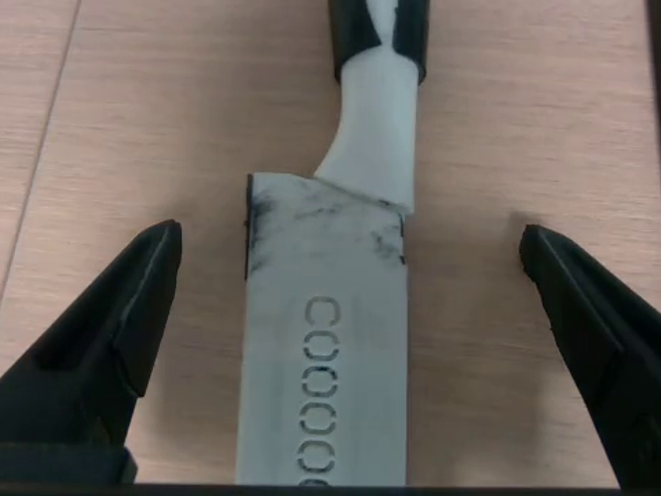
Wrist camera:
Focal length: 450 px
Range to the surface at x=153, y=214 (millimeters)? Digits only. 145
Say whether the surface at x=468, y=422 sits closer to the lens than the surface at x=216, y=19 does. yes
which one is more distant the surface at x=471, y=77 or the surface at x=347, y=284 surface at x=471, y=77
